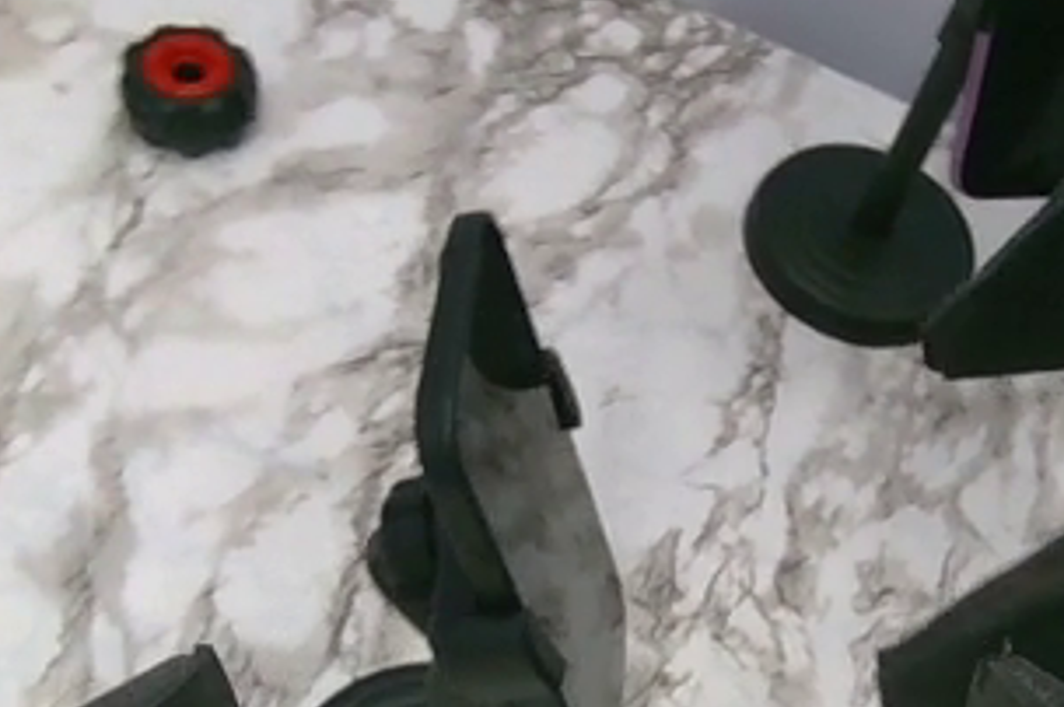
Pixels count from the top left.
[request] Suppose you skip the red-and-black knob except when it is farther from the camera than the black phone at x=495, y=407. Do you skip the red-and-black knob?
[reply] no
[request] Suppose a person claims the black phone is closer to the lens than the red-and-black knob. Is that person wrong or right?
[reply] right
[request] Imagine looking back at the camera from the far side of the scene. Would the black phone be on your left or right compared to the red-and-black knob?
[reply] left
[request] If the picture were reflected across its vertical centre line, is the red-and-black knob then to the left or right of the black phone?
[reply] right
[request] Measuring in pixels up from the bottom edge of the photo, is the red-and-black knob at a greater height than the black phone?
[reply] yes
